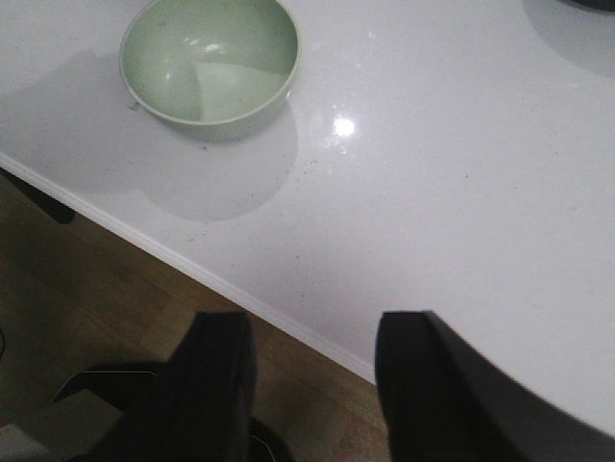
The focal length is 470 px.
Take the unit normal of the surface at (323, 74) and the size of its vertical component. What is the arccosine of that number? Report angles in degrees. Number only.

0

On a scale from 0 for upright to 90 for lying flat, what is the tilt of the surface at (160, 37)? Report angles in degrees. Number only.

22

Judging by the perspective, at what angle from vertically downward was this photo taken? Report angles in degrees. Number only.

21

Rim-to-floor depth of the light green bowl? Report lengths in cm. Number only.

5.6

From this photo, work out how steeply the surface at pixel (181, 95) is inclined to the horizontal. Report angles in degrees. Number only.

32

